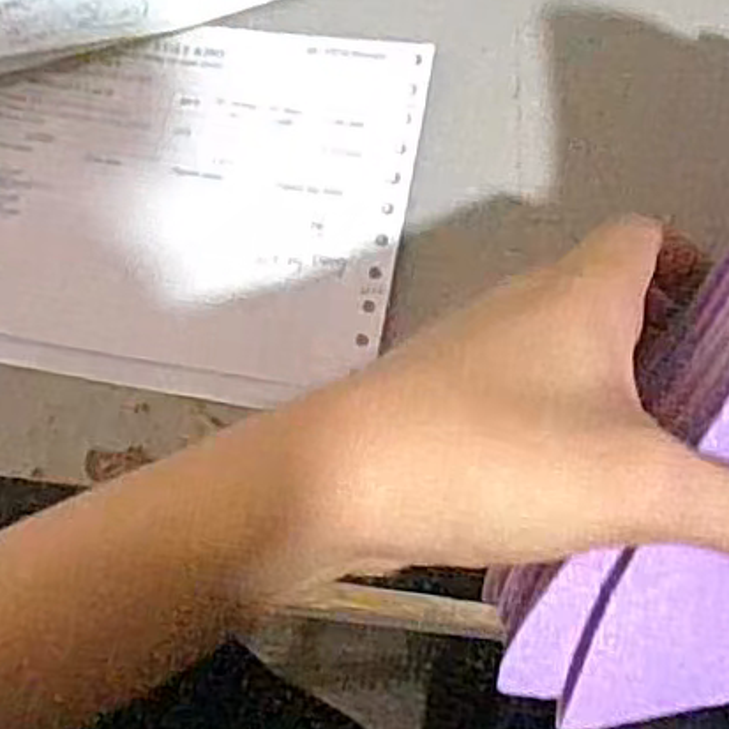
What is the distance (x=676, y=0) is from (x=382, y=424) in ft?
0.852

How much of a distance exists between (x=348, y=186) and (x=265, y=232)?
0.113 ft

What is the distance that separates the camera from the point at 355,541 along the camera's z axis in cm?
22.5

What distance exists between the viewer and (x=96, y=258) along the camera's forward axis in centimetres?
37.7

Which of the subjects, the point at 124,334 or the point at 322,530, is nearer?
the point at 322,530

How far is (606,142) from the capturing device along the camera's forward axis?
0.385 meters

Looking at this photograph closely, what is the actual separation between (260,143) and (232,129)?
0.013m

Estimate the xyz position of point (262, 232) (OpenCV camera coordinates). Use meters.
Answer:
(-0.037, -0.048, 0.377)

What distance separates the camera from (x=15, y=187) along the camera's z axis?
1.267ft

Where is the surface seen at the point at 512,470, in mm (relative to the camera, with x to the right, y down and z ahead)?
(31, 21, 222)

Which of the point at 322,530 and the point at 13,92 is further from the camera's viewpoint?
the point at 13,92

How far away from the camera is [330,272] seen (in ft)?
1.209

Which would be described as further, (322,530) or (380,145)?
(380,145)

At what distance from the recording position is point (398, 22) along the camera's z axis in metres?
0.399

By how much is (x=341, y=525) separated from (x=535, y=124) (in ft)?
0.709

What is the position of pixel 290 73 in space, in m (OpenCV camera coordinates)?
(-0.029, -0.112, 0.397)

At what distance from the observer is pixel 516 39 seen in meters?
0.397

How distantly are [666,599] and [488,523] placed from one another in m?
0.066

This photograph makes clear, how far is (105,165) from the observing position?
39.0 cm

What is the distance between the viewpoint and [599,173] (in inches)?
15.00

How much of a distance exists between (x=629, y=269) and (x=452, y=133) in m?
0.130
